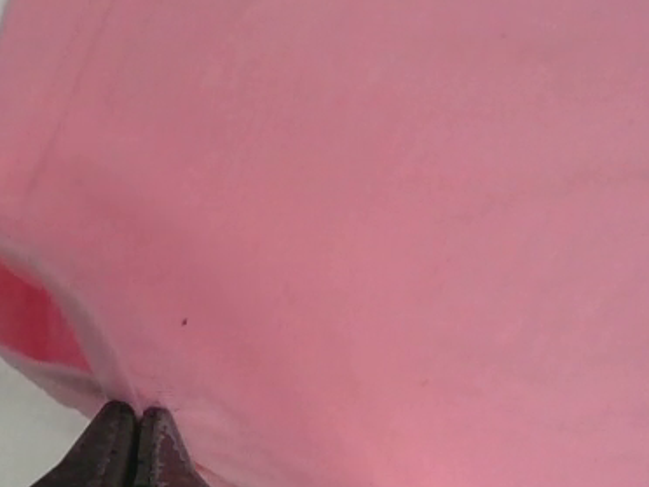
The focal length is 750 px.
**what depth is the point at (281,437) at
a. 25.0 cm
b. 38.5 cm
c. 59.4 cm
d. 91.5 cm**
a

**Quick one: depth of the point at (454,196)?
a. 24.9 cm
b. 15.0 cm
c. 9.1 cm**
a

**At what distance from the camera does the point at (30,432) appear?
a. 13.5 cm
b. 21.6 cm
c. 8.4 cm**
b

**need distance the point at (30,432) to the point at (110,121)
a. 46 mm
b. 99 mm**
b

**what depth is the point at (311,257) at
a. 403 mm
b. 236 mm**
b

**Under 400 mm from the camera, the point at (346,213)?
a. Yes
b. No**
a

